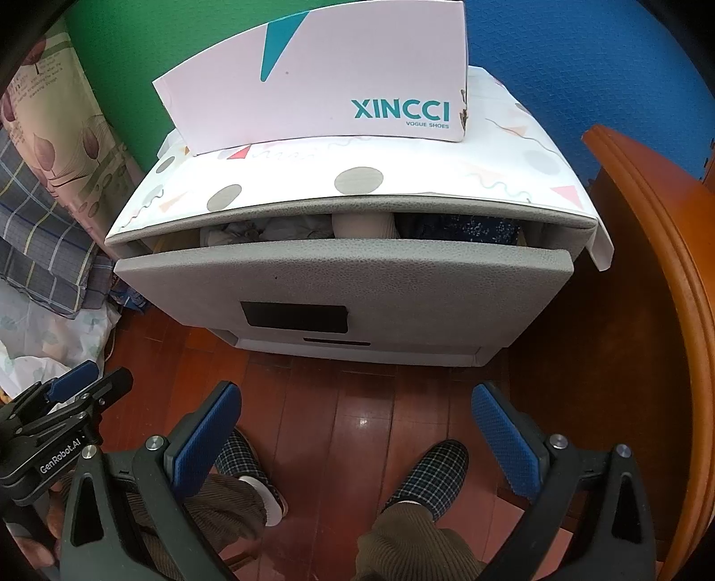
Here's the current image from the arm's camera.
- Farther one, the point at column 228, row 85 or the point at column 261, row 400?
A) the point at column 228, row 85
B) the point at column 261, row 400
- B)
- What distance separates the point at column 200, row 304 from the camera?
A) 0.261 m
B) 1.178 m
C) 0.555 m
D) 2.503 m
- A)
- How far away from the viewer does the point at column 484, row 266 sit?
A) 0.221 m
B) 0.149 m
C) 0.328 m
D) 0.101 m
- B)
